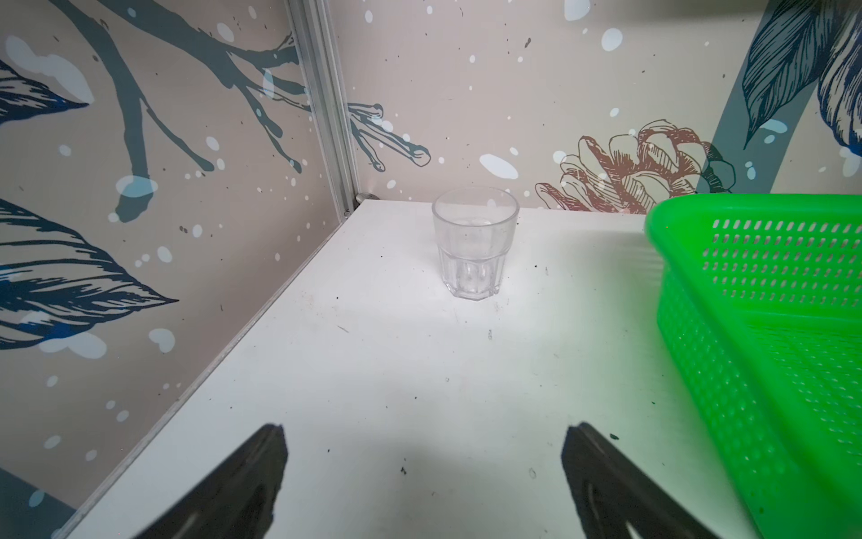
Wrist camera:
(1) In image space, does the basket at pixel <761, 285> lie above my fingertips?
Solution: Yes
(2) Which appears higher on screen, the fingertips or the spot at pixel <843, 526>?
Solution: The fingertips
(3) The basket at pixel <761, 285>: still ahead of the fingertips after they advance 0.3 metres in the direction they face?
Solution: No
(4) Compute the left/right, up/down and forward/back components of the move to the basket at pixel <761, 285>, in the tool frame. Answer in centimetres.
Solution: Right 29.0 centimetres, then down 4.5 centimetres, then forward 16.2 centimetres
